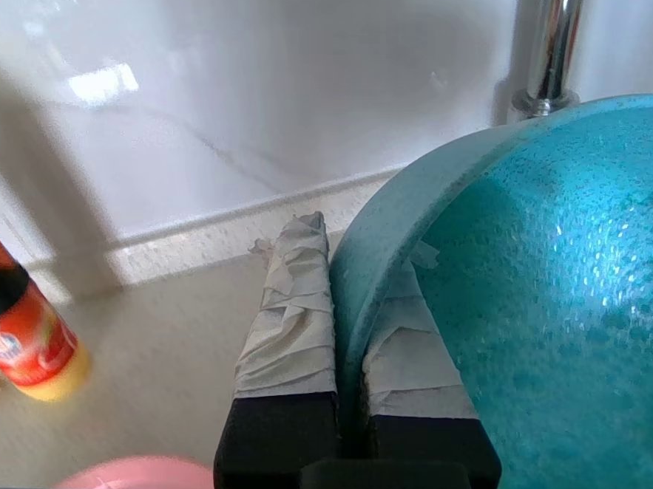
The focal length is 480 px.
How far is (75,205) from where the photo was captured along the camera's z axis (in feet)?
1.241

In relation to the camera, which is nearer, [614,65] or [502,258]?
[502,258]

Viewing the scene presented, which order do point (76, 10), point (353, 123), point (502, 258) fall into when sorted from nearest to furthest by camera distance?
point (502, 258)
point (76, 10)
point (353, 123)

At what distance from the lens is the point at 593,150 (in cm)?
13.1

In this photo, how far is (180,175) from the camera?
1.258ft

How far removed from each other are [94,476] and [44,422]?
0.086 metres

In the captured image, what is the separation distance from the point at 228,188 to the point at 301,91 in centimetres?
10.0

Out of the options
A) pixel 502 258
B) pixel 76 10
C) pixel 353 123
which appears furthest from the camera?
pixel 353 123

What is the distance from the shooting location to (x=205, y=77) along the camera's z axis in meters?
0.341

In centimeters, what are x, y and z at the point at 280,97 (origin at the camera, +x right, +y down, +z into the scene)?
(-3.5, -11.1, 36.4)

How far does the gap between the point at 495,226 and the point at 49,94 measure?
0.317m

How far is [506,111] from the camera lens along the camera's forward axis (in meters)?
0.416

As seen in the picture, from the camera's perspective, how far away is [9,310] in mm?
291

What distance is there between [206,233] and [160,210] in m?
0.044

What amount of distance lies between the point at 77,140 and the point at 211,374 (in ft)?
0.660

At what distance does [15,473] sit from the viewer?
30.6 centimetres

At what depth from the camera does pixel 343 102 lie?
0.378 metres

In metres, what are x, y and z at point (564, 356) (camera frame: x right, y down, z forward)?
(0.073, 0.035, 0.153)

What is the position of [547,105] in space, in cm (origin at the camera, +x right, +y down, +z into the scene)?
(16.2, -10.3, 36.8)

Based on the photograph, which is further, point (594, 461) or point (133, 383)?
point (133, 383)

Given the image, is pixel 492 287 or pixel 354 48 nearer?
pixel 492 287

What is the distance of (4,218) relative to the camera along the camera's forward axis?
37.1 cm
